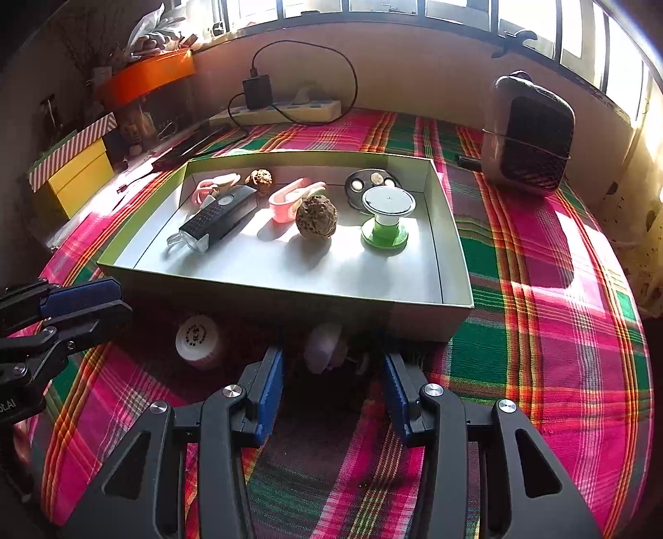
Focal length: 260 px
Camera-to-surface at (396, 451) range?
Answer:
94 mm
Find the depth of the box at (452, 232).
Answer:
135 mm
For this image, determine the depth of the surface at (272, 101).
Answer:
402 mm
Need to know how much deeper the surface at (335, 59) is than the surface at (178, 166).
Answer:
60 mm
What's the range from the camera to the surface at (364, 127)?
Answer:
347 mm
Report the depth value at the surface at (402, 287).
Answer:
150 mm
